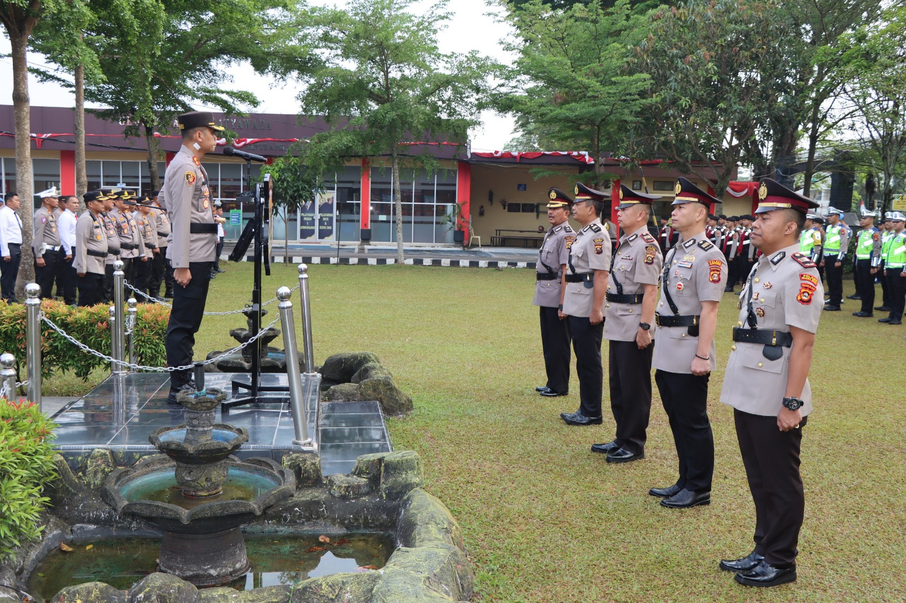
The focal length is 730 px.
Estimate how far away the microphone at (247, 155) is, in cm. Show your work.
Opposite edges: (223, 150), (268, 161)
True span across the view ~ 32.8 cm
Span in pixels = sqrt((268 - 223)**2 + (161 - 150)**2) = 46 px
Depth = focal length * true span / span in pixels = 730 * 32.8 / 46 = 520.5 cm
